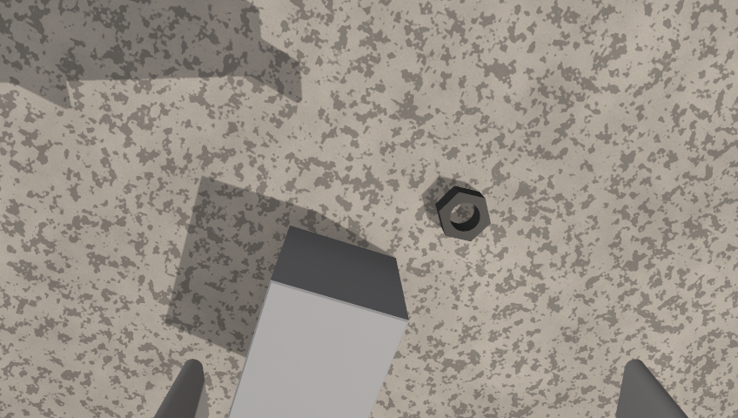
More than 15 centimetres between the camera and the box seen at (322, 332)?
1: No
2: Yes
2
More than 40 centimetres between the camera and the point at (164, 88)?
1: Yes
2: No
2
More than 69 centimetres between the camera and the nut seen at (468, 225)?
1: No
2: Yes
1
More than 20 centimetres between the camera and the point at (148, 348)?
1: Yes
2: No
1
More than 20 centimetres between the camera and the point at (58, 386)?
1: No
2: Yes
2
